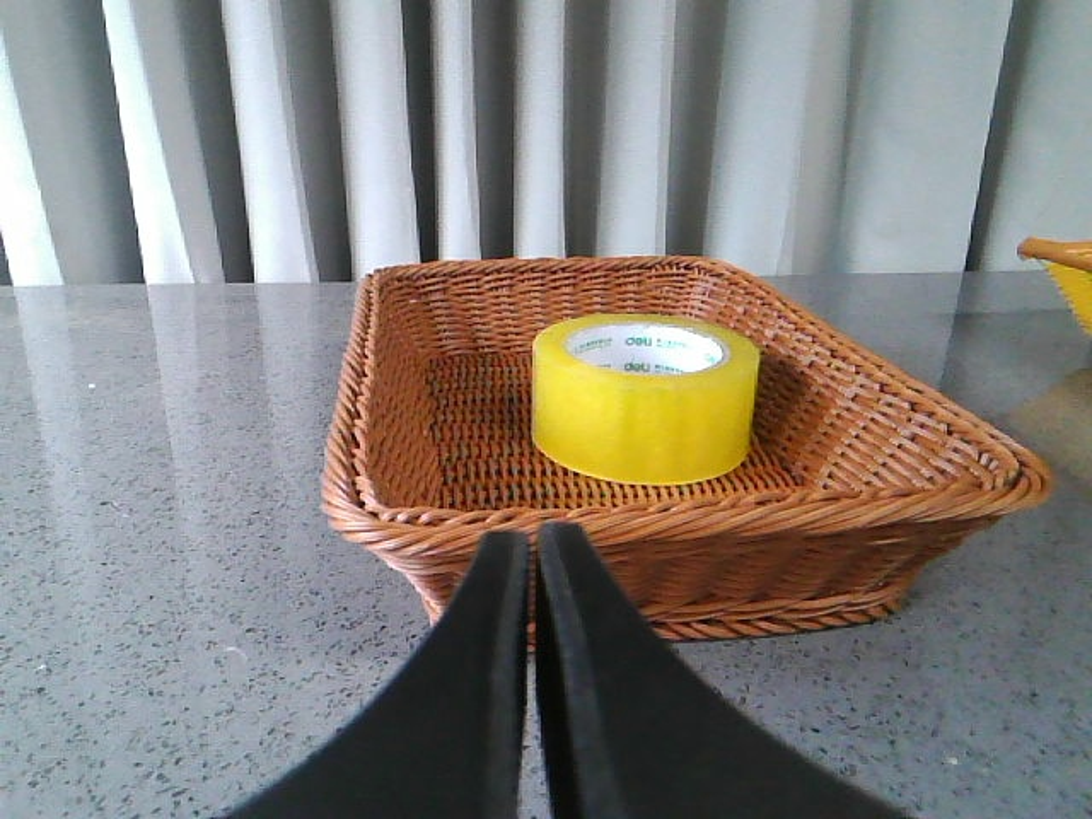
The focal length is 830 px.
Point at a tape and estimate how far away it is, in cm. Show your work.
Pixel: (642, 400)
Endpoints: (533, 399), (753, 399)
Size in pixels = 753 - 533 = 220 px
Actual size ≈ 10.4 cm
Depth = focal length × actual size / size in pixels = 830 × 10.4 / 220 = 39.2 cm
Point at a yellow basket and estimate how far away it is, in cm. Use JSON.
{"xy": [1067, 260], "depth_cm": 56.1}
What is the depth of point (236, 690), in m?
0.27
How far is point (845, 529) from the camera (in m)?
0.25
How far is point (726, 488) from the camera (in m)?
0.38
